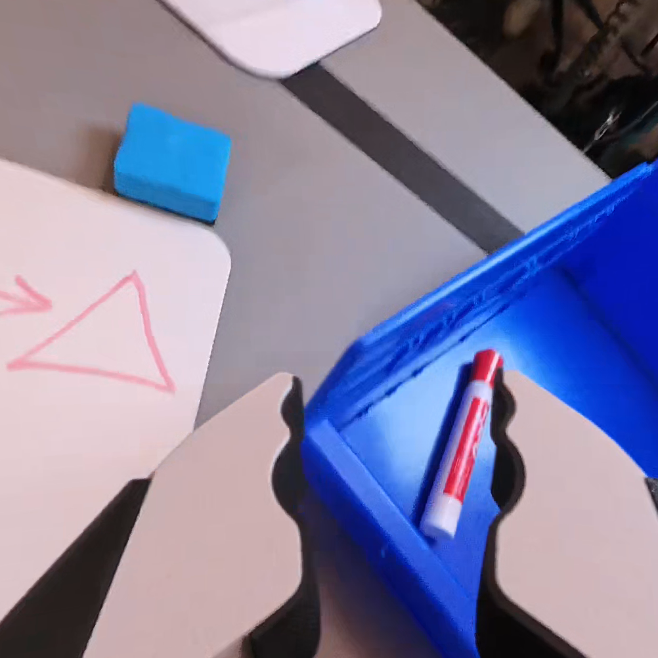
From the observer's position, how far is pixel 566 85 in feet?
5.30

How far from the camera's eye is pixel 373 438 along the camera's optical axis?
0.904 ft

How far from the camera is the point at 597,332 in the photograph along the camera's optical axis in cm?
37.6

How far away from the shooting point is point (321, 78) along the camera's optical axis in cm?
40.6

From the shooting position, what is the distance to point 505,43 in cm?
197.5

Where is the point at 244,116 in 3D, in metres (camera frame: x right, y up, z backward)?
(-0.048, 0.125, -0.362)

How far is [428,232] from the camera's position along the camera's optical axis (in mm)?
369

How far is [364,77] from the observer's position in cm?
42.4

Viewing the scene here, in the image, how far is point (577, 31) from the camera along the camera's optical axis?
2.26 m

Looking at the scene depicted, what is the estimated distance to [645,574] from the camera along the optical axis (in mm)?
64

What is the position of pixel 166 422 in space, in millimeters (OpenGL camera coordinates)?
(-73, -46, -250)

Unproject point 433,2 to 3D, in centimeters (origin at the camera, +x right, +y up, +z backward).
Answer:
(36.1, 103.8, -189.7)
